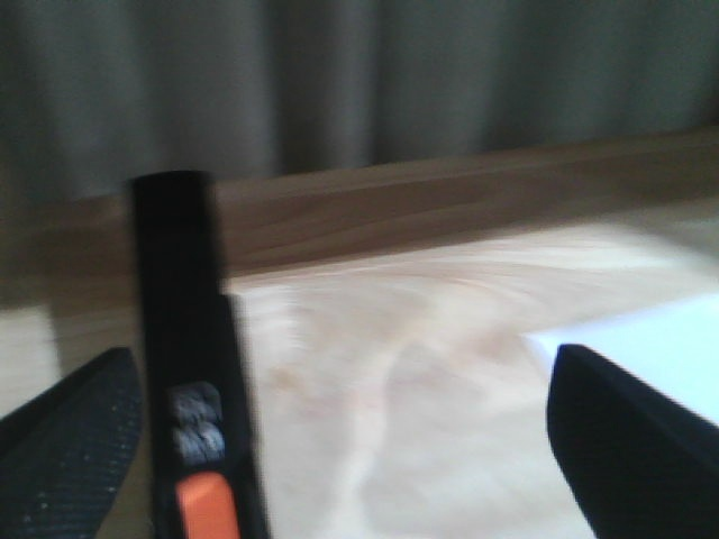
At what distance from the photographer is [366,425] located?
248 millimetres

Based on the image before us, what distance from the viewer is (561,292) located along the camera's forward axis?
31.2cm

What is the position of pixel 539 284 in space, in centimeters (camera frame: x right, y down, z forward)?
(10.9, 2.3, 31.6)

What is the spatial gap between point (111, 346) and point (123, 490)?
0.07 m

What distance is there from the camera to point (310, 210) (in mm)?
363

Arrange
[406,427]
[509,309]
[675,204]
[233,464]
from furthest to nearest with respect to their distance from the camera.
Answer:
[675,204] → [509,309] → [406,427] → [233,464]

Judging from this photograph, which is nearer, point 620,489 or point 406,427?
point 620,489

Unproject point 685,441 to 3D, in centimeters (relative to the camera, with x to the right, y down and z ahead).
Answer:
(4.4, 2.6, 7.3)

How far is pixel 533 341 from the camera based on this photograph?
0.930 feet

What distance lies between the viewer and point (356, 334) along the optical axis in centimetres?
28.5

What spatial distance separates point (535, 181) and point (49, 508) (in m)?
0.37

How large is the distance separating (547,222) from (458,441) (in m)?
0.17

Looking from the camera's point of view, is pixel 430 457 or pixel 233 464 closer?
pixel 233 464

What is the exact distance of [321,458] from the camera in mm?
235

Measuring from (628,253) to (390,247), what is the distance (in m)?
0.14

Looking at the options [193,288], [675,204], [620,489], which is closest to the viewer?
[620,489]

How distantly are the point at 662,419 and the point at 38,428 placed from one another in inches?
3.36

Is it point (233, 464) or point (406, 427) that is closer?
point (233, 464)

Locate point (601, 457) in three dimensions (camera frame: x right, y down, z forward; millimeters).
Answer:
(40, 34, 89)

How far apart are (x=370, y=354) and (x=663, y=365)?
0.474 feet

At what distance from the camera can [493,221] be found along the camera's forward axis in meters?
0.36

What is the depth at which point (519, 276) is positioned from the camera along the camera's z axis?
1.048ft

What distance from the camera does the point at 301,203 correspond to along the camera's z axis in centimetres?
36.9
